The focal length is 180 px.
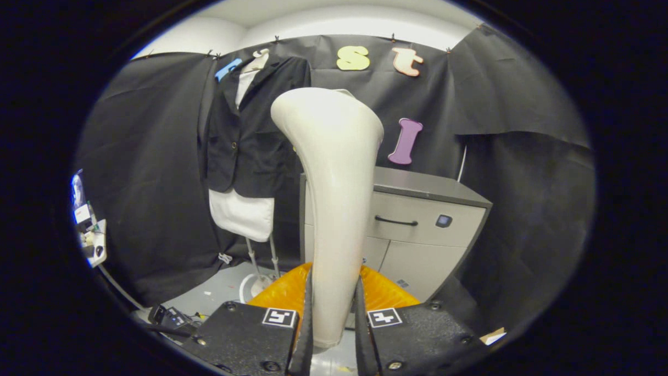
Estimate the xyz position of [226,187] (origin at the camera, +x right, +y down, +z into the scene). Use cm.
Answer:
(-40.2, -0.7, 57.0)

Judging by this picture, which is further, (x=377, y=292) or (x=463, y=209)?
(x=463, y=209)

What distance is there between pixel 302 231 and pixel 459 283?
912mm

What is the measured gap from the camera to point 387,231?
45.7 centimetres

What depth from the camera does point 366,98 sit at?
82.5 cm

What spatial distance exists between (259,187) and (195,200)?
3.077 feet

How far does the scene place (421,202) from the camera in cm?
41.3

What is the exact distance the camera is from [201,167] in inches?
24.70

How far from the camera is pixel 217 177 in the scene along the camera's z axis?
0.575m

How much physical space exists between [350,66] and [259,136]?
0.732 meters

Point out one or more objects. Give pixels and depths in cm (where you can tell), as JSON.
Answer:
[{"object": "black booth wall", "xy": [529, 202]}, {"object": "grey floor", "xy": [213, 289], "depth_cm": 80.2}, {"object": "grey cabinet", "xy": [426, 224], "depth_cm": 42.4}, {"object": "black jacket", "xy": [249, 136], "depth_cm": 52.9}, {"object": "white mannequin torso", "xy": [241, 213], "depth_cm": 60.1}, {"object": "garment steamer", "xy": [332, 213]}]

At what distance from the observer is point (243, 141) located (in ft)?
1.763

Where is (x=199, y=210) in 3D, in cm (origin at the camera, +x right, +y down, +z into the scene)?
(-105.5, 19.3, 106.9)

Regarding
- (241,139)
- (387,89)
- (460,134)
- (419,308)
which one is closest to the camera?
(419,308)

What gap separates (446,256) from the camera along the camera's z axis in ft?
1.401

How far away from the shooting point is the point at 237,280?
970 millimetres

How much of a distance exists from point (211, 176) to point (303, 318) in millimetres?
717

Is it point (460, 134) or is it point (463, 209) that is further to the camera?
point (460, 134)
